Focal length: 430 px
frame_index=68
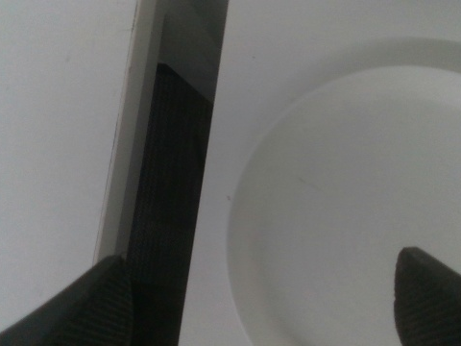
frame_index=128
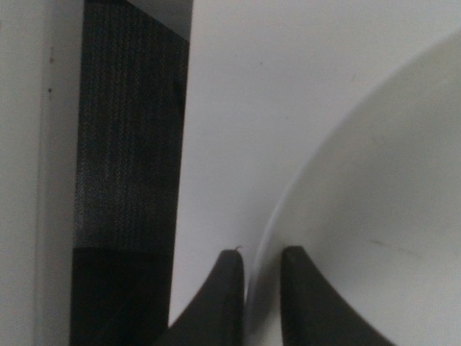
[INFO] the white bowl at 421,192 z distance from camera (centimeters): 13.0
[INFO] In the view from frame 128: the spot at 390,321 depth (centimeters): 13.6
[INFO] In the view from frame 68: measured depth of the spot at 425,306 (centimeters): 9.8
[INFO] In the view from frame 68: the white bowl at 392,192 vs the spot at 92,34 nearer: white bowl at 392,192
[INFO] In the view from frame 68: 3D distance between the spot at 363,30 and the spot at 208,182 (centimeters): 12.7
